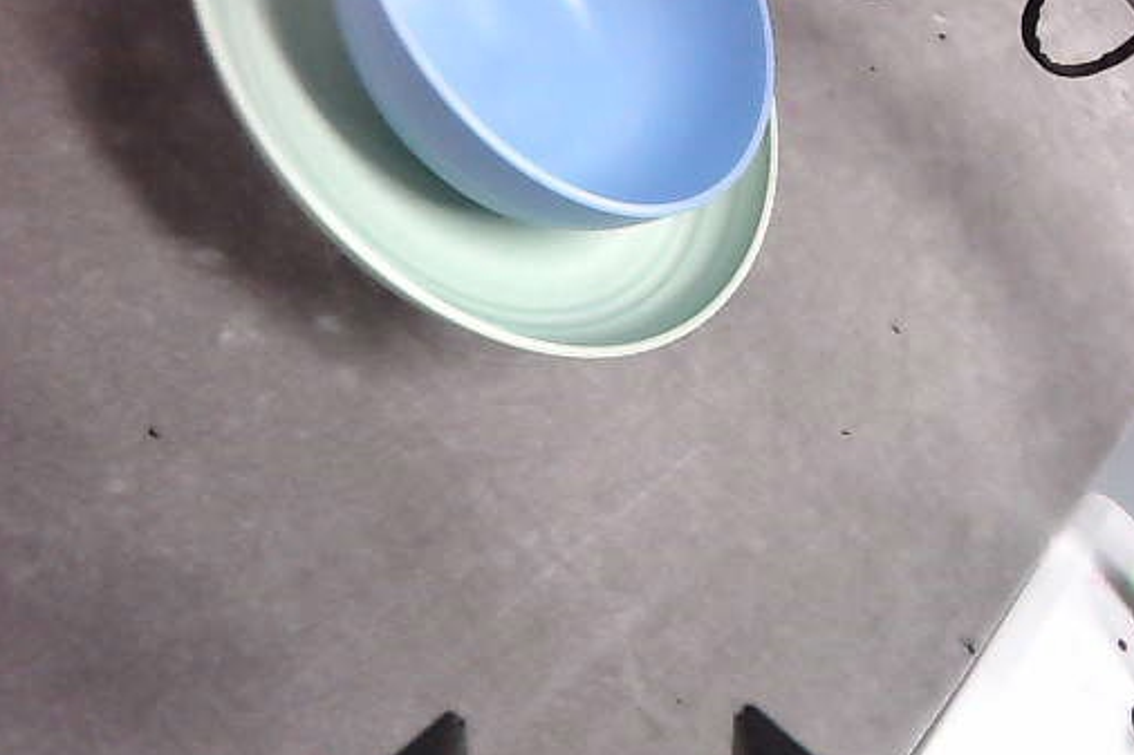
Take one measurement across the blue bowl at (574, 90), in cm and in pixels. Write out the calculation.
Actual span ≈ 13.5 cm
Edge pixels: (370, 92), (772, 92)
Span in pixels = 772 - 370 = 402 px
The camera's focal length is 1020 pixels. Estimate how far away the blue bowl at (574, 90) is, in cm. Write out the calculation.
Depth = focal length · actual span / span in pixels = 1020 · 13.5 / 402 = 34.3 cm
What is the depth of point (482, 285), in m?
0.347
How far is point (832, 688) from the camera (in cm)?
39.5
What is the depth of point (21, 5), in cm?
34.6
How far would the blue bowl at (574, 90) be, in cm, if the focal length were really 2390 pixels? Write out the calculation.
Depth = focal length · actual span / span in pixels = 2390 · 13.5 / 402 = 80.3 cm
